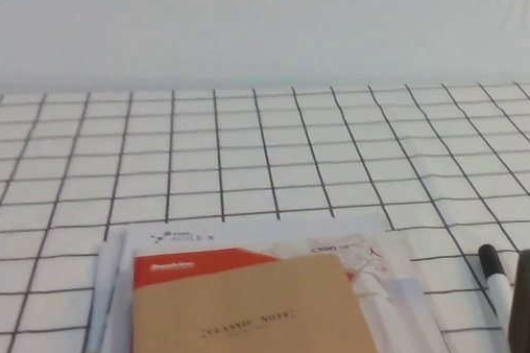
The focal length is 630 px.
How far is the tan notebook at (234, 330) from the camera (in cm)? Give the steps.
Physical size ≈ 14.4 cm
Edges: (134, 330), (368, 330)
Apparent size = 368 - 134 = 234 px
Distance = focal length * physical size / apparent size = 630 * 14.4 / 234 = 38.8 cm
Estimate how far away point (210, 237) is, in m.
0.517
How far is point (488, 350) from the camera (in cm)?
42.7
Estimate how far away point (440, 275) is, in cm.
49.1
